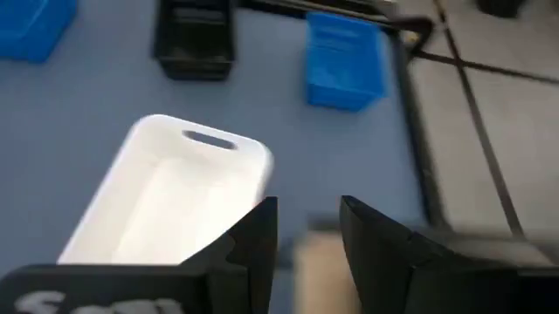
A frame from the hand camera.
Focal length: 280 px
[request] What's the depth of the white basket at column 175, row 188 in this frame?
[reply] 0.344 meters
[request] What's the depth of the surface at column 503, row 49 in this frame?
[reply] 2.243 meters
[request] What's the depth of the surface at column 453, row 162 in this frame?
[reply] 1.593 meters
